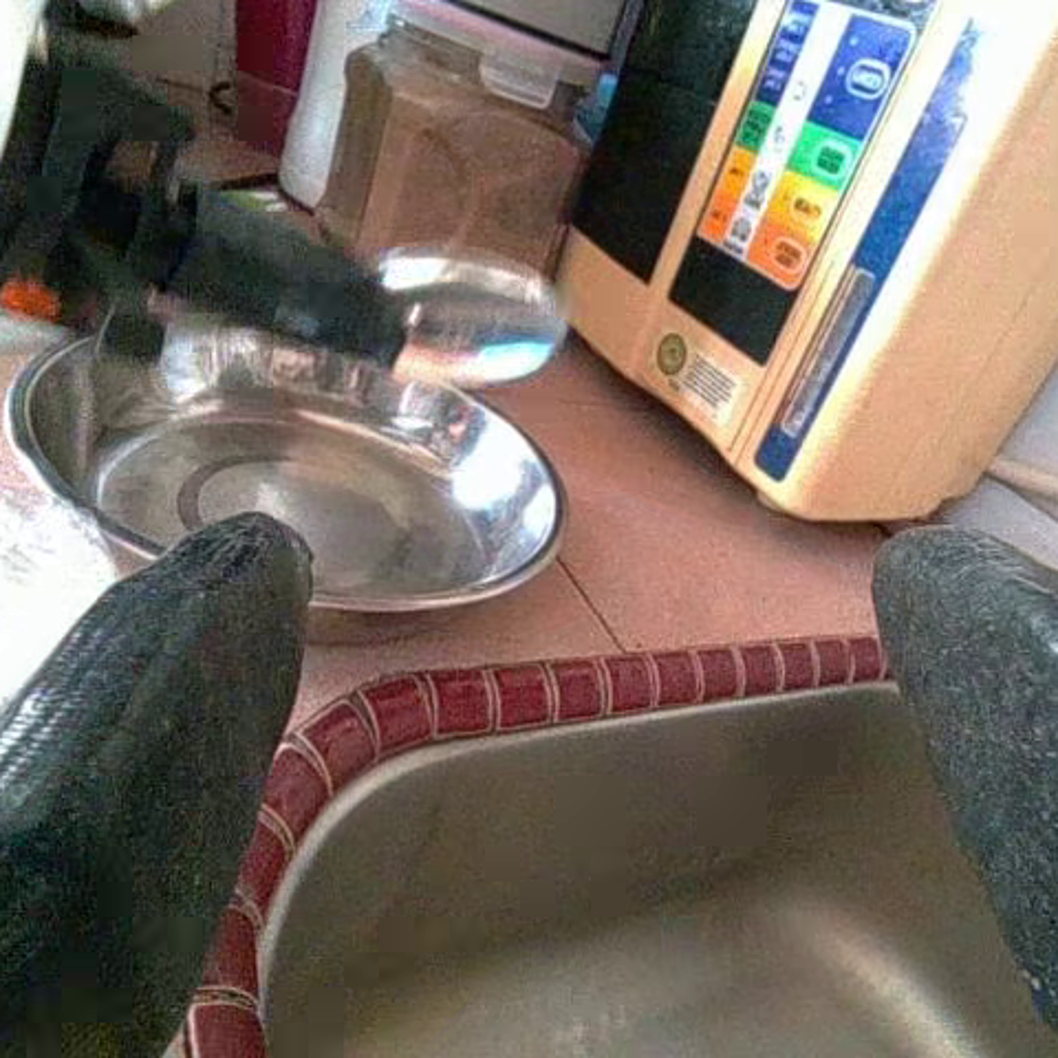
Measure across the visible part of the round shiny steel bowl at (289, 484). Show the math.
Physical span ≈ 15.5 cm
Edges: (10, 401), (548, 562)
Apparent span = √((548 - 10)² + (562 - 401)²) = 562 px
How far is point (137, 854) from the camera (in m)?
0.06
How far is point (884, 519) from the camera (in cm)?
43.7
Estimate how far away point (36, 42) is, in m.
0.18
